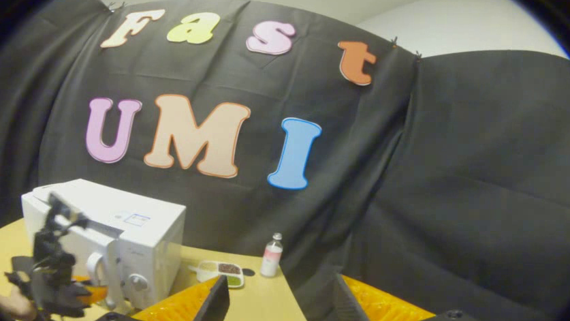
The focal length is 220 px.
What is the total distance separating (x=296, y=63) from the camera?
0.87 m

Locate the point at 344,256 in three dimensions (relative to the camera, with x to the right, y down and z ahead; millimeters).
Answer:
(287, 513, 921)

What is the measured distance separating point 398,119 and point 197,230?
3.449 feet

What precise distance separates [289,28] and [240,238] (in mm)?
1108

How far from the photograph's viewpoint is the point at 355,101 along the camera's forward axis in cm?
91.3

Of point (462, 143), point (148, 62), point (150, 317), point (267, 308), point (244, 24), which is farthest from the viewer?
point (244, 24)

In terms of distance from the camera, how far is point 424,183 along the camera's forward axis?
27.79 inches

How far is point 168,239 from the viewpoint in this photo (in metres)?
0.44

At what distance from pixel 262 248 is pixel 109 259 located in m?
0.66

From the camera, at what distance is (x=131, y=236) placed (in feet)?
1.10

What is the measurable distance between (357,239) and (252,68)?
97.6 centimetres

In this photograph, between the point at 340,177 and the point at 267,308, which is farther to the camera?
the point at 340,177

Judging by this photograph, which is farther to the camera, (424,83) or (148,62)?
(424,83)

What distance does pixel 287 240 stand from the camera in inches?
34.27

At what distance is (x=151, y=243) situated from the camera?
0.34 meters

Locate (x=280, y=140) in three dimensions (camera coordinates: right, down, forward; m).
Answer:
(-0.019, -0.089, 0.861)

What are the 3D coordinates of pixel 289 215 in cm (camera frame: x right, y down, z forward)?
(2.0, 25.4, 87.5)

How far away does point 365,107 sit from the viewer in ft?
3.00

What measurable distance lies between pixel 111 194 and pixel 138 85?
0.53 metres

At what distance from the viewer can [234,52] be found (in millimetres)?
824

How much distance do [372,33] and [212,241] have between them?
1.41 metres

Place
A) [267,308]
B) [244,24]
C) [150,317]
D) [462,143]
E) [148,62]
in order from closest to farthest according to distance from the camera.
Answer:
[150,317] → [267,308] → [462,143] → [148,62] → [244,24]

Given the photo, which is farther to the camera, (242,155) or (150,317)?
(242,155)
